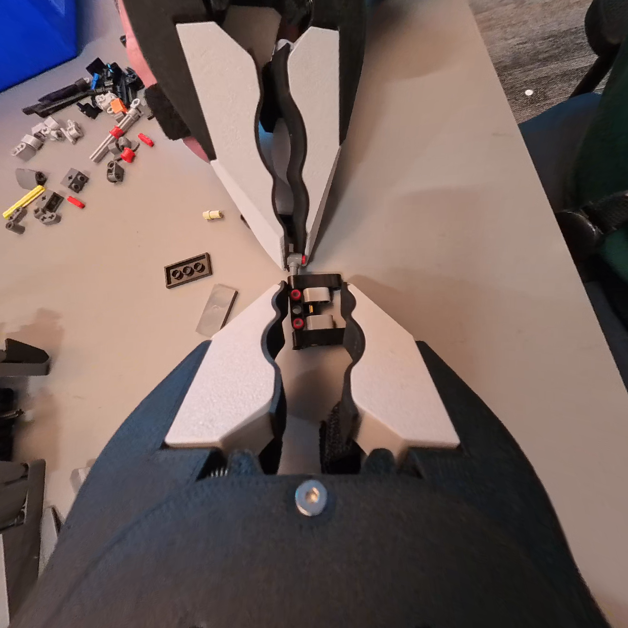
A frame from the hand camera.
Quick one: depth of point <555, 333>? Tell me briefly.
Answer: I'd say 5.1 inches.
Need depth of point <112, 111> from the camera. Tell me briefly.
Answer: 8.8 inches, roughly.
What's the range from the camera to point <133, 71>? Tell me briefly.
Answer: I'd estimate 9.1 inches.
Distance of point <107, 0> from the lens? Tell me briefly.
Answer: Roughly 10.8 inches from the viewpoint.
